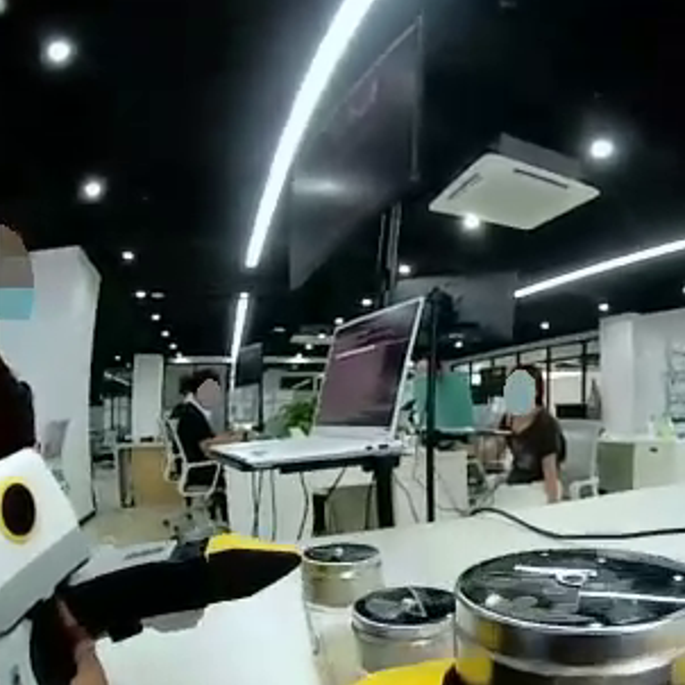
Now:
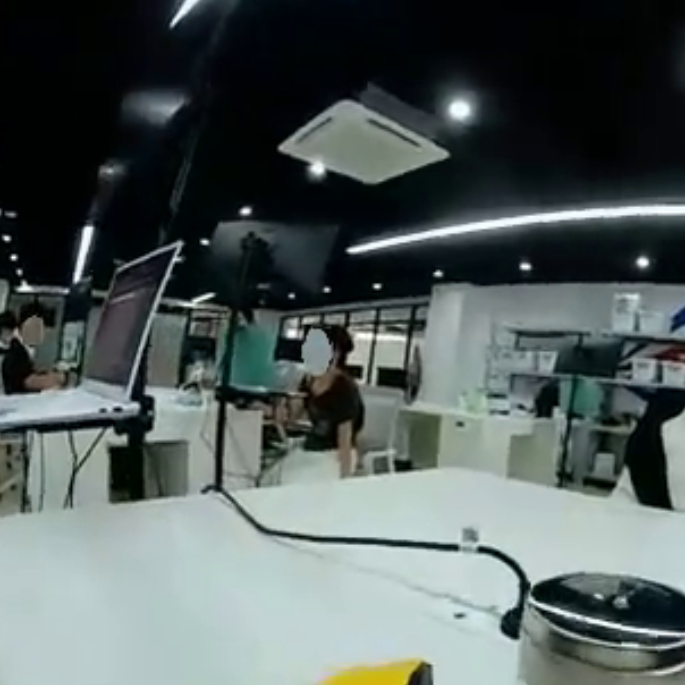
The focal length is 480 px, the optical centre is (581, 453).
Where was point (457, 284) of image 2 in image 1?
[623, 315]
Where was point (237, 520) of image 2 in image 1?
[521, 531]
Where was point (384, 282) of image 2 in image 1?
[551, 321]
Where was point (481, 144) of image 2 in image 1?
[624, 177]
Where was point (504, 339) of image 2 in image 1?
[679, 363]
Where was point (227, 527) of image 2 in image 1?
[517, 538]
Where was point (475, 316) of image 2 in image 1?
[647, 344]
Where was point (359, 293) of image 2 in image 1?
[528, 335]
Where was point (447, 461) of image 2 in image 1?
[648, 484]
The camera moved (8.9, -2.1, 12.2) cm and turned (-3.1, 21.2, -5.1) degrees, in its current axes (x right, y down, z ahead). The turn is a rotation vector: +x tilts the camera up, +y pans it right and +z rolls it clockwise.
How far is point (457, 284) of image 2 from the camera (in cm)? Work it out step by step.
Same point in image 1: (623, 315)
Lens distortion: too large to triangulate
Estimated depth: about 535.5 cm
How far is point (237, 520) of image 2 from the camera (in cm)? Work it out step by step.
Same point in image 1: (521, 531)
Lens distortion: too large to triangulate
Estimated depth: about 46.5 cm
